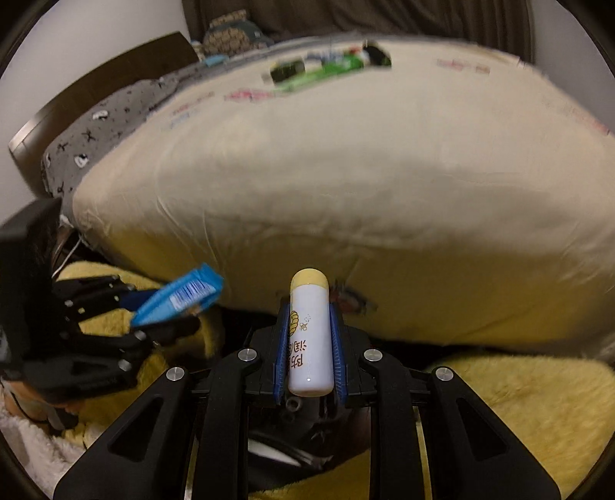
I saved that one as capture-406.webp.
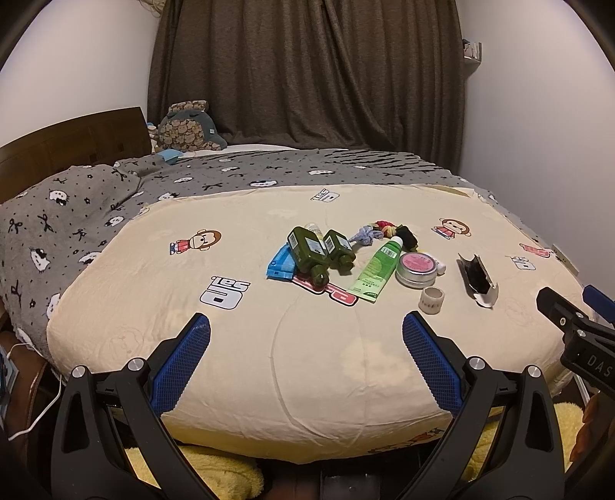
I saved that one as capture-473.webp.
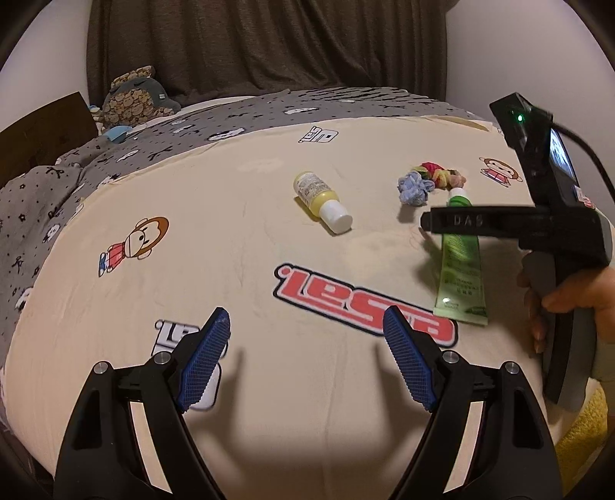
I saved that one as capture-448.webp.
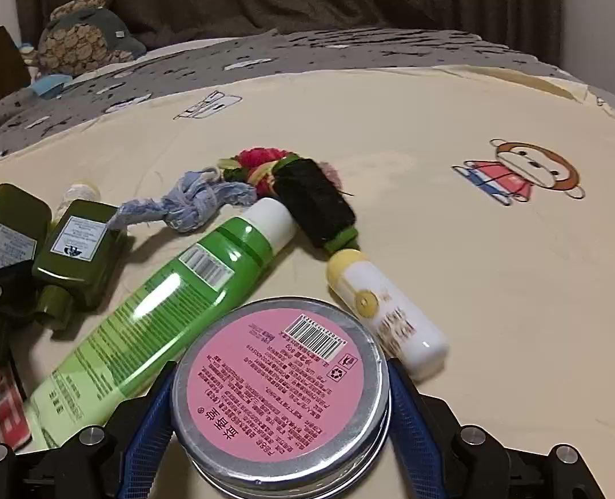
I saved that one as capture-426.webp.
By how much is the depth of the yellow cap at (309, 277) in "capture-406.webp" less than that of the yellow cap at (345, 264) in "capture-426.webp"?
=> 26 millimeters
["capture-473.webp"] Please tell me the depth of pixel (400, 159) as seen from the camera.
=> Approximately 1174 millimeters
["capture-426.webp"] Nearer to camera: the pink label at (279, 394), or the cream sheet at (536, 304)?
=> The pink label
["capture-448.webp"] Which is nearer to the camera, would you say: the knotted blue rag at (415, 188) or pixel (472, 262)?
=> Pixel (472, 262)
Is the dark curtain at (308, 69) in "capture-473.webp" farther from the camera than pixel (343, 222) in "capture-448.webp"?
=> Yes
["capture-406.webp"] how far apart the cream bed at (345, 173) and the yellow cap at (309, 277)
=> Approximately 70 millimeters
